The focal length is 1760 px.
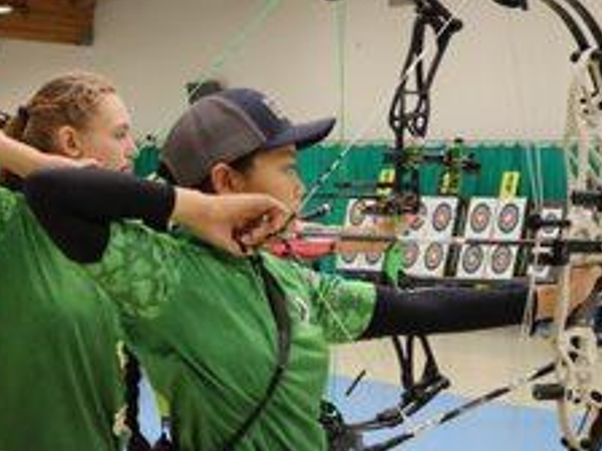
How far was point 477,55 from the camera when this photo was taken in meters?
16.8

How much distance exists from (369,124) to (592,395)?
51.3ft

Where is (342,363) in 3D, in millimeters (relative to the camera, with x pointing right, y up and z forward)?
(283, -940, 11972)

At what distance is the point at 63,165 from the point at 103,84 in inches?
20.5

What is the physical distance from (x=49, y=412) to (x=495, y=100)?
47.3 feet

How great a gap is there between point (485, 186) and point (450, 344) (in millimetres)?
2971

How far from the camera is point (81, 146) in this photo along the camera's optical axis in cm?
242

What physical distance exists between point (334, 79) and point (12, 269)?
16274 millimetres

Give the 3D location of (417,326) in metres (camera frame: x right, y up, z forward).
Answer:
(0.15, -0.13, 2.32)

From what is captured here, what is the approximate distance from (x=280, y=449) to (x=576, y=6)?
1491mm

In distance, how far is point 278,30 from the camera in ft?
66.2

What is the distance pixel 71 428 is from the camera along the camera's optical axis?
244 cm

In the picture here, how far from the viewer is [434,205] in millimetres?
16744

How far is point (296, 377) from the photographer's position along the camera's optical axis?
204 centimetres

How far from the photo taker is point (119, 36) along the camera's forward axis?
23174mm

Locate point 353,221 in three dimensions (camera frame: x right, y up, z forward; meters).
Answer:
(0.19, 0.01, 6.55)

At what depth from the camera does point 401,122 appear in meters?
6.08

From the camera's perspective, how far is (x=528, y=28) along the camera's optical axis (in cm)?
1599
